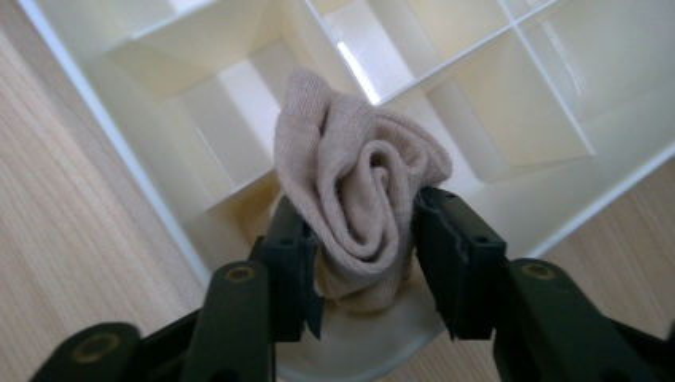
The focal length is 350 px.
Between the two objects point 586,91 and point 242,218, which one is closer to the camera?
point 242,218

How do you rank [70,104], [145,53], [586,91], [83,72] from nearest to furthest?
[83,72], [145,53], [70,104], [586,91]

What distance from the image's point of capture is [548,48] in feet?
0.580

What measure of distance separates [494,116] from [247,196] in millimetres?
119

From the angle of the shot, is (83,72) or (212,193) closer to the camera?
(83,72)

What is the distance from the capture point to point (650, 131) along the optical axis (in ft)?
0.388

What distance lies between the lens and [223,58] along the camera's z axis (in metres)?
0.148

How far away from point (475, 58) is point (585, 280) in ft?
0.414

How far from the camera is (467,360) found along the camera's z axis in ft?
0.543

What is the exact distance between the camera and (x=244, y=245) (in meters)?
0.140

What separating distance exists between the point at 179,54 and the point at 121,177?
0.199 feet

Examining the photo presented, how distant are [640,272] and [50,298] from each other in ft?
0.922

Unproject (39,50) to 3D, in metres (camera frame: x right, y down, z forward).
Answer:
(-0.129, -0.061, 0.149)

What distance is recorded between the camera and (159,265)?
0.150 meters

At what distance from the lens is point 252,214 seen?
151 millimetres

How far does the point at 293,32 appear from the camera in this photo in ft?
0.473

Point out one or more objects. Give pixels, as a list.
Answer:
- sock [358, 204]

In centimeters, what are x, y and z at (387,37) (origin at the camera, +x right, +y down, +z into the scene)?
(2.5, -7.5, 16.8)
